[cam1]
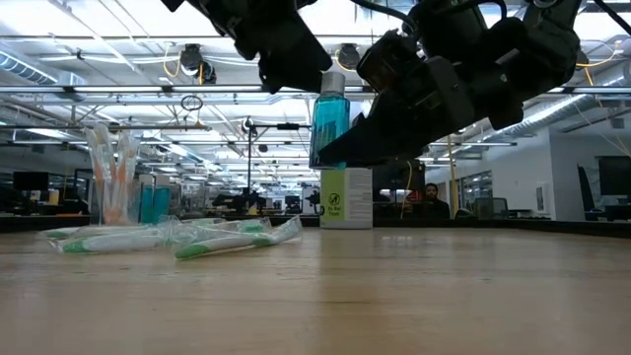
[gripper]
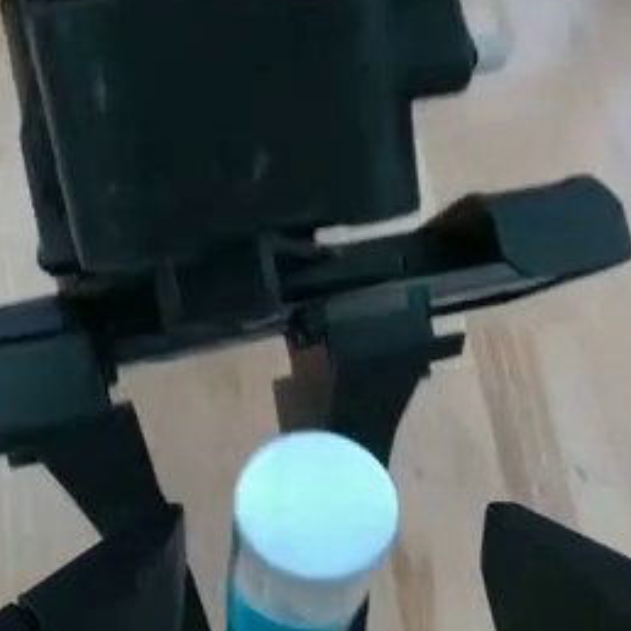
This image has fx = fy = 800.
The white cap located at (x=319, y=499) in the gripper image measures 0.022 metres across.
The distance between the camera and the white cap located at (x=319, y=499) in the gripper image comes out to 0.106 metres.
